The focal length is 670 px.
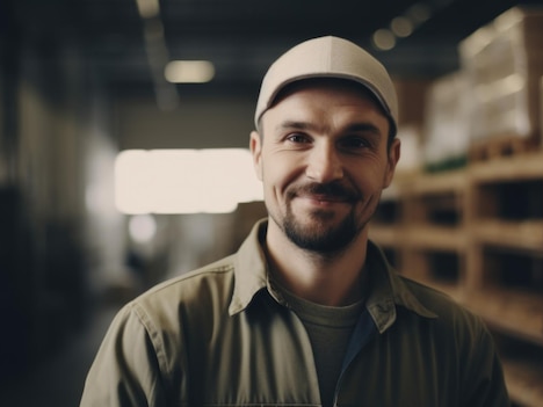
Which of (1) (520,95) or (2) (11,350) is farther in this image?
(2) (11,350)

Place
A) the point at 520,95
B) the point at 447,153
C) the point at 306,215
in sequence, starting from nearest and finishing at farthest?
the point at 306,215 < the point at 520,95 < the point at 447,153

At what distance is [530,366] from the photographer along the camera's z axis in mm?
4314

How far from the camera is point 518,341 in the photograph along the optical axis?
183 inches

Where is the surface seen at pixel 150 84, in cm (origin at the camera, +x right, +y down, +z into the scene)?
(-360, -355, 2006)

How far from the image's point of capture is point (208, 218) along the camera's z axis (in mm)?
21734

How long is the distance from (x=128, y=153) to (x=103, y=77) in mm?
2853

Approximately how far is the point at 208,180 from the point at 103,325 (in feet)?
32.6

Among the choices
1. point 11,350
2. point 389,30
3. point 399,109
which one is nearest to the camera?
point 399,109

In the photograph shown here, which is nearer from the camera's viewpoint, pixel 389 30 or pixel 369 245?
pixel 369 245

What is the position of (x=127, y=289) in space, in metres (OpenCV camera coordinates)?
(-3.09, 1.84, 14.48)

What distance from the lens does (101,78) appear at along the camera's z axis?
62.5 ft

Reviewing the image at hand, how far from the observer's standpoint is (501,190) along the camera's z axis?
494 centimetres

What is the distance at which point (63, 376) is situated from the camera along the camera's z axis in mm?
8378

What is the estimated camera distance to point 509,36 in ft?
13.8

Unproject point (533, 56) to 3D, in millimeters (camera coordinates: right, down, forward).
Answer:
(1624, -915, 4101)

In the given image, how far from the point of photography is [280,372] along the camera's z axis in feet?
6.43

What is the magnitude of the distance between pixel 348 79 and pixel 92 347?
29.7ft

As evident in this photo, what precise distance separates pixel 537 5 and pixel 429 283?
7.98 metres

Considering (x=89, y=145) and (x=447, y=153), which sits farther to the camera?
(x=89, y=145)

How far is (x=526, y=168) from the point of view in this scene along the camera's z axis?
389cm

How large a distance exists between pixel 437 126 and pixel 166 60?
11937mm

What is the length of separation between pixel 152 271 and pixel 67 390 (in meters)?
7.35
